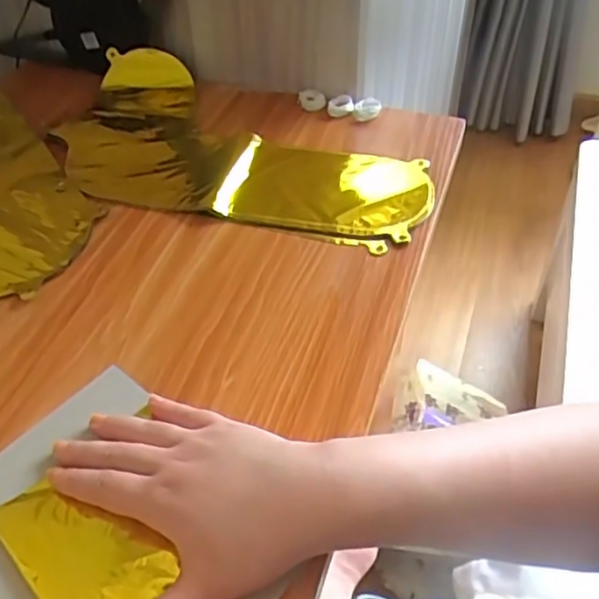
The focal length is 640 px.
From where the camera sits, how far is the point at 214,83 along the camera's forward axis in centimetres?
73.5

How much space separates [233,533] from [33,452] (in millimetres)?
153

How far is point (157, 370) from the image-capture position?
1.466ft

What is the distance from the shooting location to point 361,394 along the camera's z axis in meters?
0.433

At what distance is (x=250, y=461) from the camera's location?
13.79 inches

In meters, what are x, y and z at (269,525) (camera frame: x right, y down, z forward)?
(-0.016, 0.115, 0.333)

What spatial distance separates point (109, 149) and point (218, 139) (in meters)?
0.113

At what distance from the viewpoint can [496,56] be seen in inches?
65.44

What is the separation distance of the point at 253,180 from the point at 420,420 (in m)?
0.583

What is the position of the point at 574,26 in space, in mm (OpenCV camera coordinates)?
(749, -746, 1762)

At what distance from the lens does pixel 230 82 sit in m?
0.727

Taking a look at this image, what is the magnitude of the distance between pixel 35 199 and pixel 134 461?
308mm

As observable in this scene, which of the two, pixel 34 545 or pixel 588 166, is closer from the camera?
pixel 34 545

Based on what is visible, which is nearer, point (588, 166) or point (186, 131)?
point (186, 131)

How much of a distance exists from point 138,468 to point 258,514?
0.080 meters

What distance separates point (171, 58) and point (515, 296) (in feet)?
3.466

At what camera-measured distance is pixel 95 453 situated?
382 millimetres

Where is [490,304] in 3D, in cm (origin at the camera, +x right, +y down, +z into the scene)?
(42.7, 0.9, 147.2)

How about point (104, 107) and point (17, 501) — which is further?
point (104, 107)

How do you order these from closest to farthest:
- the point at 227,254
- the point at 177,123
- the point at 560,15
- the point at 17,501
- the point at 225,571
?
1. the point at 225,571
2. the point at 17,501
3. the point at 227,254
4. the point at 177,123
5. the point at 560,15

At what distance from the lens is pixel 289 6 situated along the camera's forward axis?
0.723 m

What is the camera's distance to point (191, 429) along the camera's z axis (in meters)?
0.391

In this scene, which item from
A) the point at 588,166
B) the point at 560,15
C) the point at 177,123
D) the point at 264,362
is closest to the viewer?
the point at 264,362
